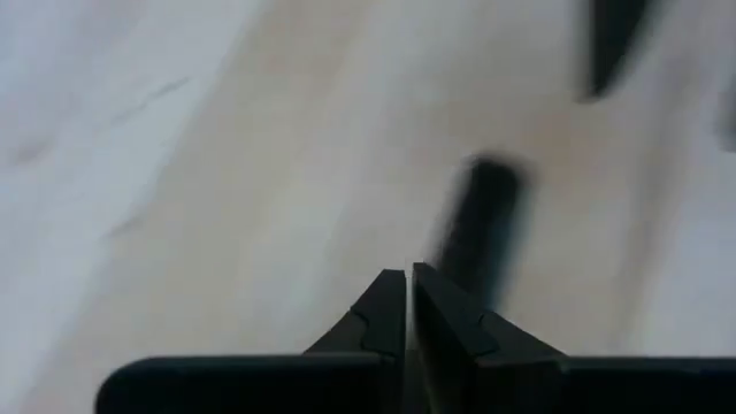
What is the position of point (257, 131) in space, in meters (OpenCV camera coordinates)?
(-0.046, -0.032, 0.148)

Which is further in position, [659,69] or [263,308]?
[659,69]

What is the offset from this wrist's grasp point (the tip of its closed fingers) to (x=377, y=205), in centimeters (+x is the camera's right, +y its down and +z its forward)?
(-0.8, -2.1, 3.3)

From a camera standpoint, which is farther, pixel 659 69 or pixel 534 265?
pixel 659 69

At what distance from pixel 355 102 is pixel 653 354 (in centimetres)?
14.7

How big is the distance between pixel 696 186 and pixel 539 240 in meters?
0.075

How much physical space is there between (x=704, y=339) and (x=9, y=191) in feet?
0.862

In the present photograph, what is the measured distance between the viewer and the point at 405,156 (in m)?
0.150

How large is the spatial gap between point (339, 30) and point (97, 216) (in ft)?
0.403

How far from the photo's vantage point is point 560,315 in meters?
0.134

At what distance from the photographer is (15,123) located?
5.70 inches

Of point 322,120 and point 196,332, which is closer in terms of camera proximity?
point 196,332

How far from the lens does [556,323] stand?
13.3cm

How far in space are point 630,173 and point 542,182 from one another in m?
0.040

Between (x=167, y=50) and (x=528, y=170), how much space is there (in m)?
0.159

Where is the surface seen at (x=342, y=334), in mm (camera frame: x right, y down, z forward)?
(-5, 22, 65)

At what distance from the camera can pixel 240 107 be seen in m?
0.151

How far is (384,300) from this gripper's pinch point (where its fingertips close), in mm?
31

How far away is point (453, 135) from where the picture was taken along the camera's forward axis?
0.153 meters

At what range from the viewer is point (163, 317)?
12.8 cm

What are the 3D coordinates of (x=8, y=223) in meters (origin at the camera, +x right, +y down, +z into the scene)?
(-0.132, 0.004, 0.134)

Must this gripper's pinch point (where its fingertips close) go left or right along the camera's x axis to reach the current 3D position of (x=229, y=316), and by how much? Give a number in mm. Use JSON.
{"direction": "left", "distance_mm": 59}

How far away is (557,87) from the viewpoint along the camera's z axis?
0.161 metres

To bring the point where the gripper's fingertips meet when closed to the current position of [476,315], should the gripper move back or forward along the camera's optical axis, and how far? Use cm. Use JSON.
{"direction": "back", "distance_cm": 3.7}

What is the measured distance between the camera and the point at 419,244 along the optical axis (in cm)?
13.8
